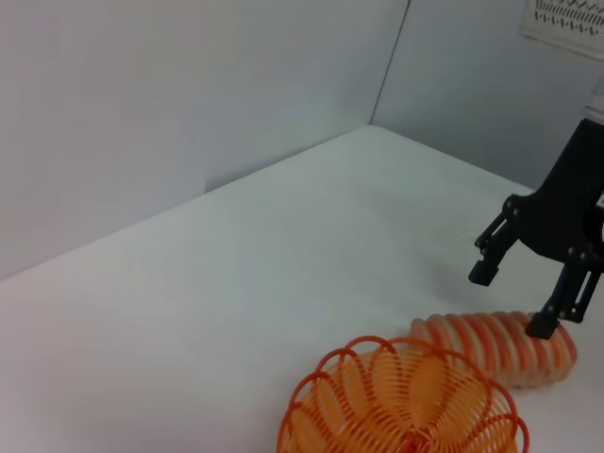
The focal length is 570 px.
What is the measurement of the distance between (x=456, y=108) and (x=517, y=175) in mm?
134

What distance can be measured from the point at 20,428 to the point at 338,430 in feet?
0.630

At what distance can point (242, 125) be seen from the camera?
1.962 ft

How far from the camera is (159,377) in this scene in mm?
393

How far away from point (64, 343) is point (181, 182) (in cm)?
20.6

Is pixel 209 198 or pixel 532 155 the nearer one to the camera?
pixel 209 198

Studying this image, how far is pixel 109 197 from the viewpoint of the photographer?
0.488 m

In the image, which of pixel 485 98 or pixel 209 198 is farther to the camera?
pixel 485 98

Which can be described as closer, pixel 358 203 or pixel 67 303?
pixel 67 303

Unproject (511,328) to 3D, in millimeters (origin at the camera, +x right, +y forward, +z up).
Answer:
(164, 438, -76)

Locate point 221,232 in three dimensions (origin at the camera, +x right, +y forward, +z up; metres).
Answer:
(-0.071, 0.551, -0.003)

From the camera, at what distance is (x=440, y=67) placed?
32.98 inches

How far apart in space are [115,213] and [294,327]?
0.614ft

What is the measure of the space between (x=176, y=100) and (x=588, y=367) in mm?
415

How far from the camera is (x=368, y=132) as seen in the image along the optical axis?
0.851 m

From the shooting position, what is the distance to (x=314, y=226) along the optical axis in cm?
59.4

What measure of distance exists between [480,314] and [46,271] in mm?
344

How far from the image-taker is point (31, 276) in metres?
0.451

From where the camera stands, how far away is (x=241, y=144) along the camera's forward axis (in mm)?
614

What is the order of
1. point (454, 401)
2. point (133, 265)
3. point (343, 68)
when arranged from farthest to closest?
point (343, 68) > point (133, 265) > point (454, 401)

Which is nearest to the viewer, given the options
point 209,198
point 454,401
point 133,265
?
point 454,401

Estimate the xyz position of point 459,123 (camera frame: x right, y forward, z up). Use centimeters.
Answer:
(24.3, 85.8, 15.7)

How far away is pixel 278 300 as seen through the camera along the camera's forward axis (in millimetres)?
483
